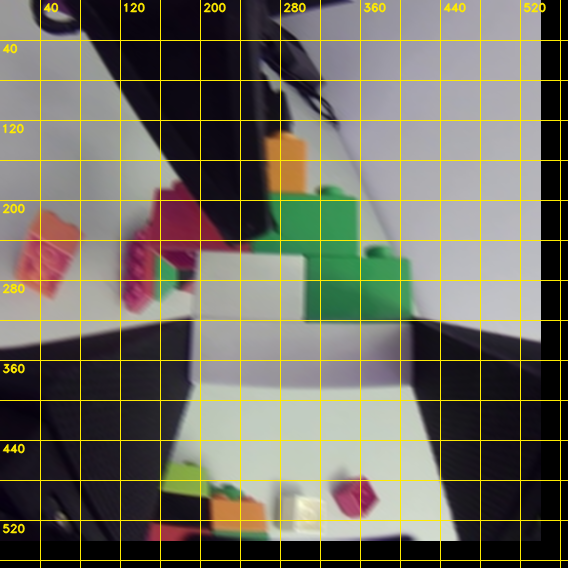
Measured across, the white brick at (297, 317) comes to 0.020 m.
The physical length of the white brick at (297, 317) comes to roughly 0.034 m.
